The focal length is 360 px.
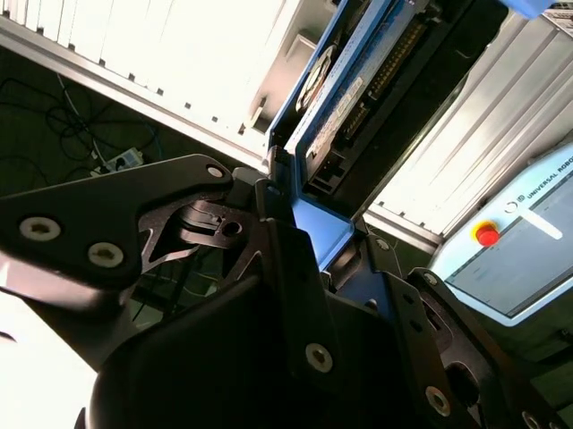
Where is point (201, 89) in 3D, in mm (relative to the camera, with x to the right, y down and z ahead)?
(-111, -164, 471)

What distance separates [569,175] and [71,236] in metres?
0.59

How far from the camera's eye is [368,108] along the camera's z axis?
121 millimetres

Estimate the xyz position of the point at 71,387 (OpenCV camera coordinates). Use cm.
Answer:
(-3.9, 3.2, 6.4)

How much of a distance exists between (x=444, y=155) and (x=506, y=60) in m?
0.14

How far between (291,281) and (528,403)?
6.9 cm

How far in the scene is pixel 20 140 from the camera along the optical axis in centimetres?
139.9

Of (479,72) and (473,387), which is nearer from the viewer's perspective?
(473,387)

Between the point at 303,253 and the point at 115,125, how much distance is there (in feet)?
4.84

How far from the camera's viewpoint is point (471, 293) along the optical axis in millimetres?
592

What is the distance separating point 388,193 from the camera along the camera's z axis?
540 millimetres

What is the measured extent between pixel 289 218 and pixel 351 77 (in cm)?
6.3

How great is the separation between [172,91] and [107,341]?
46.5cm

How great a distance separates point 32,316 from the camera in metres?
0.06

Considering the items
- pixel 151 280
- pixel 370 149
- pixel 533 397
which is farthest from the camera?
pixel 151 280

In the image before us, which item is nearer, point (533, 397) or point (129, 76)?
point (533, 397)

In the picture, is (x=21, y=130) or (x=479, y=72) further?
(x=21, y=130)

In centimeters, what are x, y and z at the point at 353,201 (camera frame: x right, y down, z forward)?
(2.6, -0.4, 13.4)

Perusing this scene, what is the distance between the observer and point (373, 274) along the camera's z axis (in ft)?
0.36

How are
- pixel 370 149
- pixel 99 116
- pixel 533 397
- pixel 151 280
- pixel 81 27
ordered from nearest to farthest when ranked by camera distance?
pixel 533 397
pixel 370 149
pixel 81 27
pixel 99 116
pixel 151 280

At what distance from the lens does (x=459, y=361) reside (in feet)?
0.34

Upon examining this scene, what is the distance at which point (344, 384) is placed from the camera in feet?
0.22

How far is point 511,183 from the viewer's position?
490 millimetres
